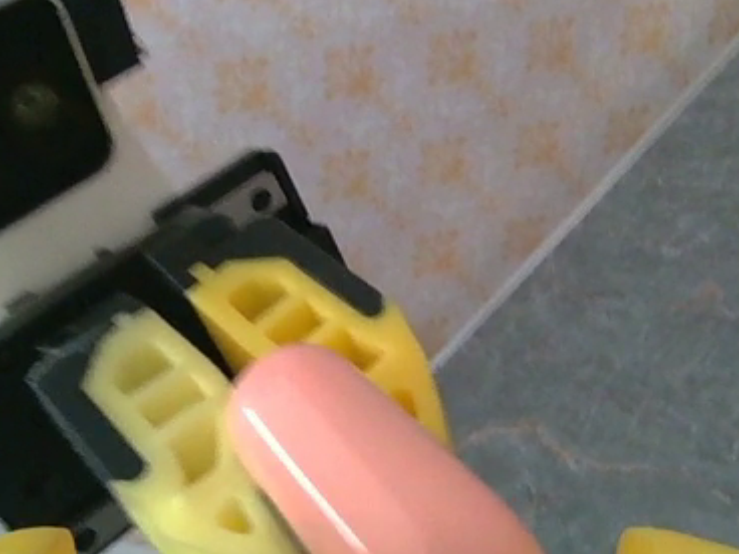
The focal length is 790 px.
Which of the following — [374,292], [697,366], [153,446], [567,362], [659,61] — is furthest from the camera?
[659,61]

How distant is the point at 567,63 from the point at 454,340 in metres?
0.28

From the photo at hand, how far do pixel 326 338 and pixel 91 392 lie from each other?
42mm

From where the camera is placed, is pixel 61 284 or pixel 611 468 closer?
pixel 61 284

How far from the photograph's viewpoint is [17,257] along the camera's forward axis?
0.548ft

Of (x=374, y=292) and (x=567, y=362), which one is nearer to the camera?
(x=374, y=292)

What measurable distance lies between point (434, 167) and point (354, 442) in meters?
0.66

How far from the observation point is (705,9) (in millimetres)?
743

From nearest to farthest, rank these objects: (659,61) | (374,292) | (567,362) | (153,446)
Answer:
(153,446), (374,292), (567,362), (659,61)

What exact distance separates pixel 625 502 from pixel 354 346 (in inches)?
15.93

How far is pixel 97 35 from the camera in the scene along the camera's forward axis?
15.4 cm

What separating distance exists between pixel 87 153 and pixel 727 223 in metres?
0.52

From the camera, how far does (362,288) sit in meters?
0.15

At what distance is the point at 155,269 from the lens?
16.3cm

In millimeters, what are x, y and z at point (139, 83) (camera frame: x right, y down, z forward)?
(-191, -161, 642)

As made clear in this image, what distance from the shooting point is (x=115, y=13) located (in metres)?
0.16

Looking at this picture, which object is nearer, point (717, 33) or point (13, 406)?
point (13, 406)

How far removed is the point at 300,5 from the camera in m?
0.65

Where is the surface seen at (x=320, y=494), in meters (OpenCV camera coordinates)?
(-0.006, 0.026, 0.095)

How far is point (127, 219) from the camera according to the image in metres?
0.18

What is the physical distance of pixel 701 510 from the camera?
0.45m

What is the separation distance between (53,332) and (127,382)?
0.03 metres

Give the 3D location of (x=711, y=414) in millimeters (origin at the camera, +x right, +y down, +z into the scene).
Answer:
(208, 84, 484)
